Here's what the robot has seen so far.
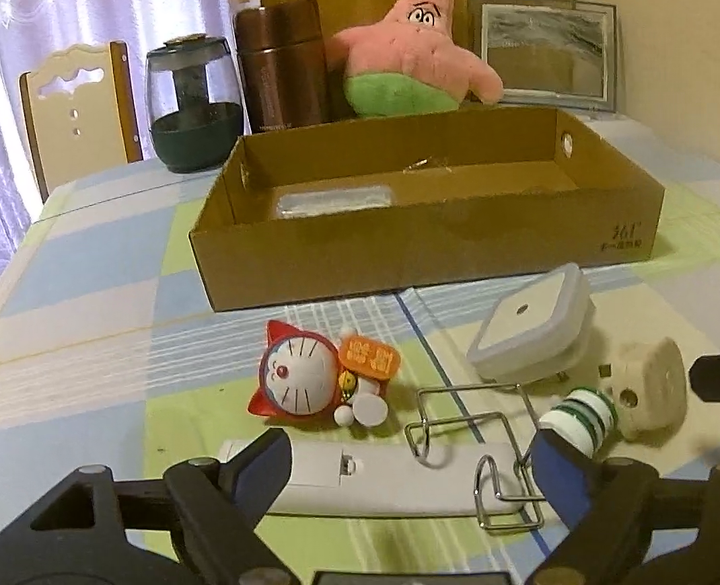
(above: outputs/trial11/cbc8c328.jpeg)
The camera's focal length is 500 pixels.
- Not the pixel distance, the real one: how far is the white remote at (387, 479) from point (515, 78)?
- 64.0 cm
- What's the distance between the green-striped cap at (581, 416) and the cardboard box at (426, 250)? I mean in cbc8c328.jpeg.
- 16.0 cm
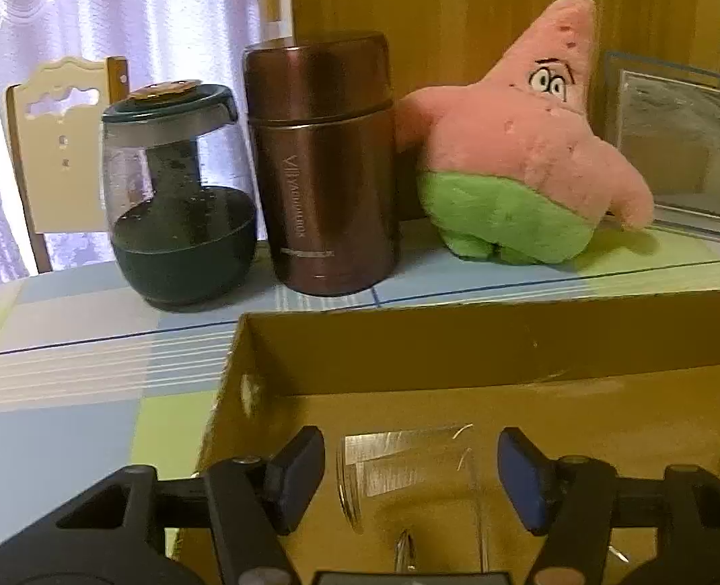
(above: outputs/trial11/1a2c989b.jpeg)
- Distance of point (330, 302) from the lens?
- 38.6 cm
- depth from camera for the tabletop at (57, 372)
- 32.3 cm
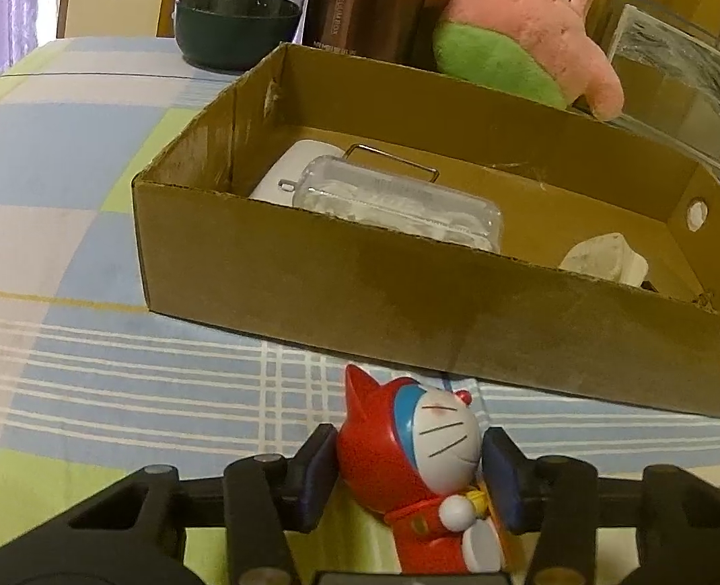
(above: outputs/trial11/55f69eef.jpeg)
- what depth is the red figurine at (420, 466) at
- 12.4 cm
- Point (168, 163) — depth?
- 18.1 cm
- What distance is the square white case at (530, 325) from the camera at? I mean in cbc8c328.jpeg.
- 23.2 cm
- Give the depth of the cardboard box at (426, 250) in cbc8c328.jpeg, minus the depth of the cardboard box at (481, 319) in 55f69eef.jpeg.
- 14.8 cm
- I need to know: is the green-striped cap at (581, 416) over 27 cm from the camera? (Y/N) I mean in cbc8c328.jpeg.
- N
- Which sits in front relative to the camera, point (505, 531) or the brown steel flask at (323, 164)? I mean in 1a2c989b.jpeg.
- point (505, 531)
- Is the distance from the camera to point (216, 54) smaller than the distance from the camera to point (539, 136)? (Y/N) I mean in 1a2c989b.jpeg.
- N
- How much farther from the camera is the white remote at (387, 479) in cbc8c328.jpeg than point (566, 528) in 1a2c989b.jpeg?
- 14.1 cm
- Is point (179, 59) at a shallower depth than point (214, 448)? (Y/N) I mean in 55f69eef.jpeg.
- N
